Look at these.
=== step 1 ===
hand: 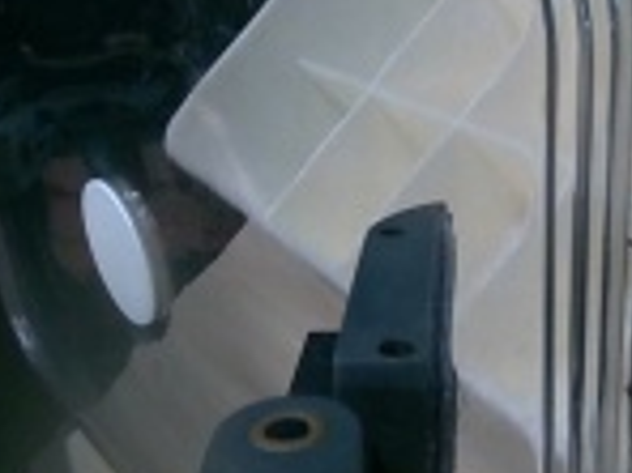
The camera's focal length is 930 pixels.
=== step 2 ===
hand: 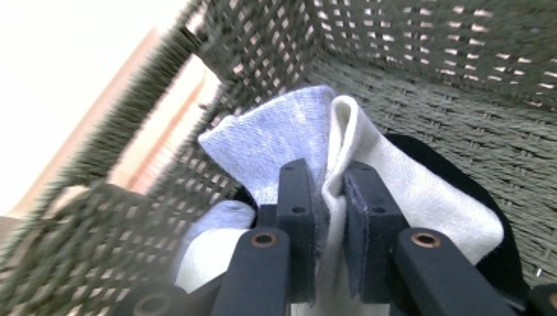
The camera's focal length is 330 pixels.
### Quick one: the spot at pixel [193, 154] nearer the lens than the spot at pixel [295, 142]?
no

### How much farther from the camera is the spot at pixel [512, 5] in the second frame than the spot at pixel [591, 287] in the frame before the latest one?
57 millimetres

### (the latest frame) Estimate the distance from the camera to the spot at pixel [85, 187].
158 millimetres

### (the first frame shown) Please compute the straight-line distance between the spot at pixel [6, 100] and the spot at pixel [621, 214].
284 millimetres

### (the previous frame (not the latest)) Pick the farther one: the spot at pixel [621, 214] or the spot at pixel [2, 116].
the spot at pixel [2, 116]

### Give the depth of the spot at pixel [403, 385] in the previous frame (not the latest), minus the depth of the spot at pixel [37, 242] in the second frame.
-77 millimetres

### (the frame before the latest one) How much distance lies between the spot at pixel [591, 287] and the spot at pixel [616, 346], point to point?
6 millimetres

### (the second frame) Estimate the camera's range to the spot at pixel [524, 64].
170 millimetres

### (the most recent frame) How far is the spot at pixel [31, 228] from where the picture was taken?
148 millimetres

